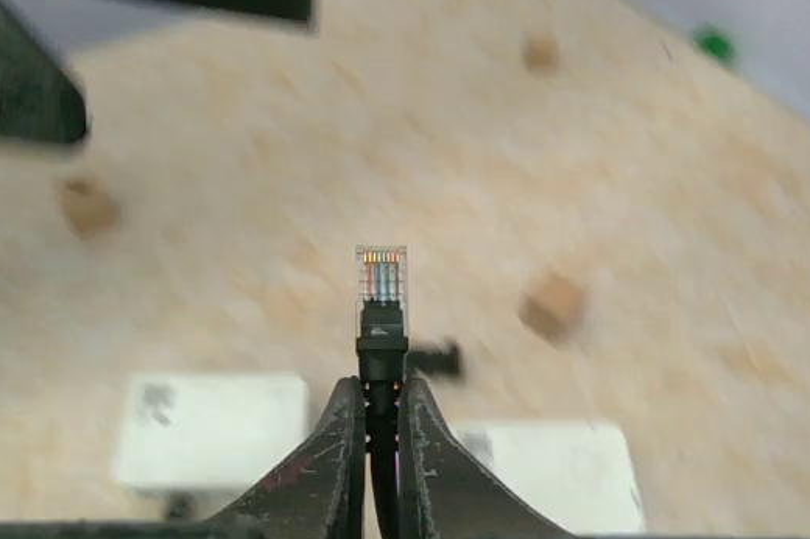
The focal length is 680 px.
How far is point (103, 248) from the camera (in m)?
0.48
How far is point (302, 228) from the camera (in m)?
0.50
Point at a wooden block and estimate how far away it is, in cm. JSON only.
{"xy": [555, 296], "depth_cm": 43.5}
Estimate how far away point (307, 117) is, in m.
0.58
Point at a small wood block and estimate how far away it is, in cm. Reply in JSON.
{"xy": [88, 203], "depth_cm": 47.1}
